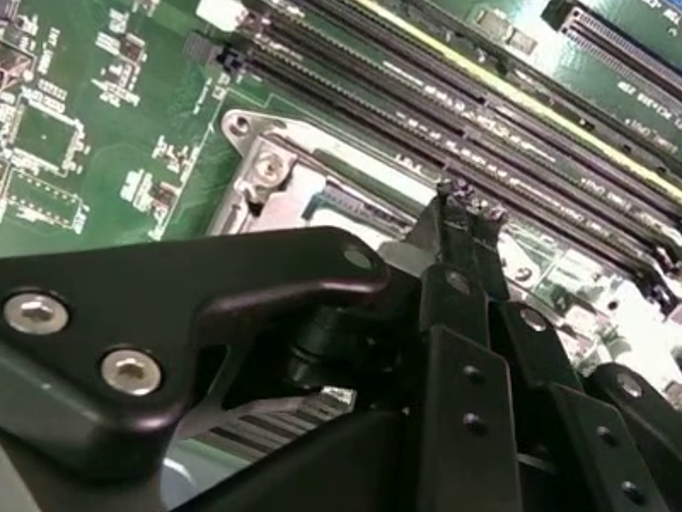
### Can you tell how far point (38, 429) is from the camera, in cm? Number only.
7.1

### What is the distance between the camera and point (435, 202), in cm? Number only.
15.2

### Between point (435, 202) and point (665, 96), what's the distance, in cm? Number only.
6.9

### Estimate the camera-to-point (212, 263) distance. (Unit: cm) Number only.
9.6

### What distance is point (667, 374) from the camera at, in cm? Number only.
21.9

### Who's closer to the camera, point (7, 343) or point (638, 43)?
point (7, 343)

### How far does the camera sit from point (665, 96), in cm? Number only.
16.6

